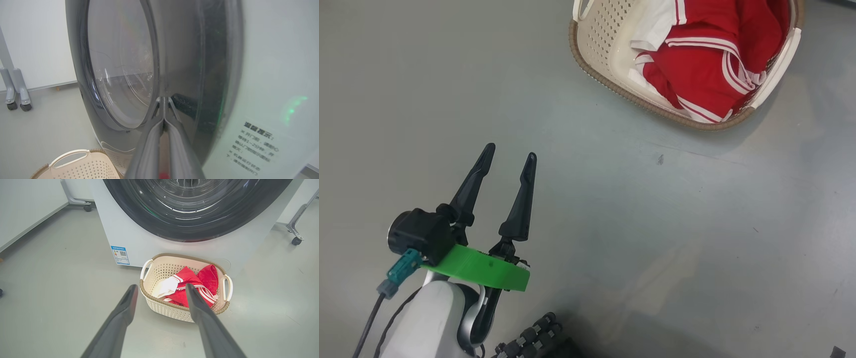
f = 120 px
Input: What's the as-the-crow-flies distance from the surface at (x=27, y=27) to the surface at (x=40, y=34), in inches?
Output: 2.8
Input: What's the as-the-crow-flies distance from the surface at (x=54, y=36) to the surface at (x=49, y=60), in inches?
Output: 6.7
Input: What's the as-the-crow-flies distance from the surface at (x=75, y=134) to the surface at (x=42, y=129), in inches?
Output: 7.8
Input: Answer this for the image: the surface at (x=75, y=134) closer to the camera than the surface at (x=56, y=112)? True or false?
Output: true
